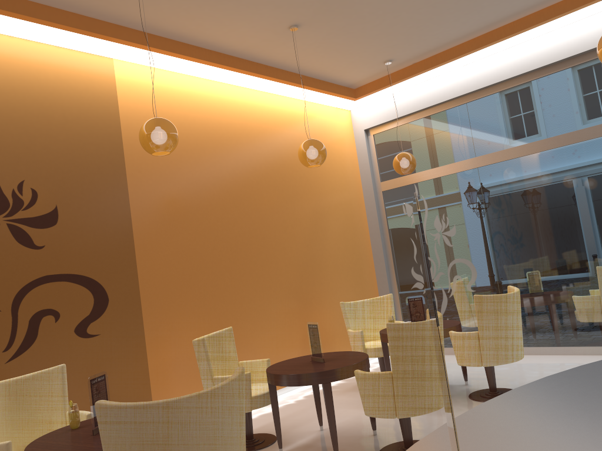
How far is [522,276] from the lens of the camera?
665 centimetres

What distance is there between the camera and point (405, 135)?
7.74 meters

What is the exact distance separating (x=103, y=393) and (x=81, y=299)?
171cm

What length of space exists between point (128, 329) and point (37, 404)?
3.98 feet

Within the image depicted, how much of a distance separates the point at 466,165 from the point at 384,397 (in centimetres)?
433

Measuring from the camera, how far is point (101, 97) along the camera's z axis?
5160 mm

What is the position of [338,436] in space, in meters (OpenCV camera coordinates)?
(0.32, 1.83, 4.51)

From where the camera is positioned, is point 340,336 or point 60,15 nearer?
point 60,15

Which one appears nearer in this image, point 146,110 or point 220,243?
point 146,110

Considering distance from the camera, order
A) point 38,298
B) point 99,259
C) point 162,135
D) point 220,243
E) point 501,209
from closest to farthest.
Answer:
point 162,135, point 38,298, point 99,259, point 220,243, point 501,209

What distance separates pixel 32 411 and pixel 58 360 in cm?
70

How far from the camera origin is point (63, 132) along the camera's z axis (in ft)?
15.8

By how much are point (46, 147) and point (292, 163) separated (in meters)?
3.23

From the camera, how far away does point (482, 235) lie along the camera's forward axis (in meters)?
6.99

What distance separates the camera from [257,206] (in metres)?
6.46

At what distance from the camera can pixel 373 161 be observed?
8120 mm

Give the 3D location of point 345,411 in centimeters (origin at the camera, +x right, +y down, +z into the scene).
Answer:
(45, 188, 525)

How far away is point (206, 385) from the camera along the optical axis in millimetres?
4506

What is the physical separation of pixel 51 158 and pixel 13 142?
0.33 meters

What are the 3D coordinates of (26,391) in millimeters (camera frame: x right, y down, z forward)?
(-2009, 1217, 3820)

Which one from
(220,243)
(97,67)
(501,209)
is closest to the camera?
(97,67)

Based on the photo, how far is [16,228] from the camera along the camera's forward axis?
4390 mm

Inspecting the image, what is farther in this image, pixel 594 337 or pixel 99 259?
pixel 594 337
